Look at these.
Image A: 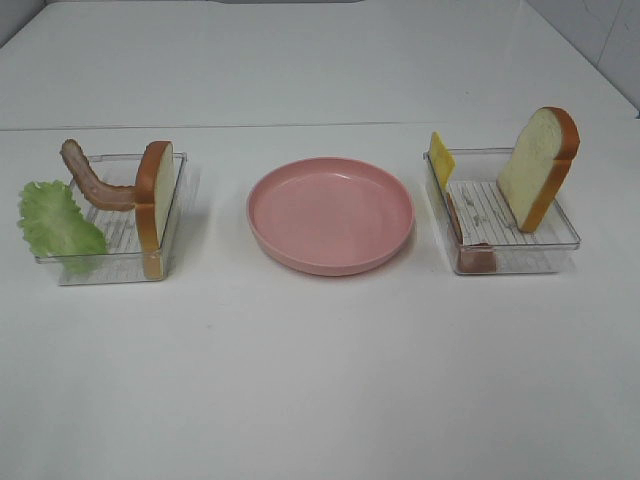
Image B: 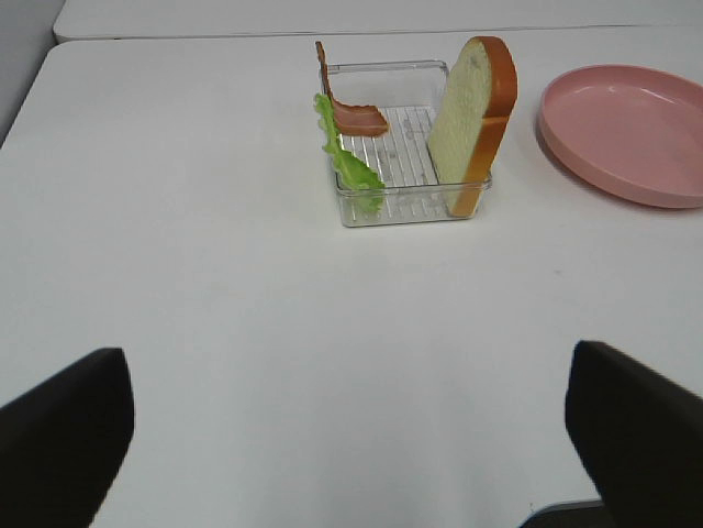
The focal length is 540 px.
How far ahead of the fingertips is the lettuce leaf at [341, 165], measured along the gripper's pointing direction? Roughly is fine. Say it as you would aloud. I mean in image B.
fourteen inches

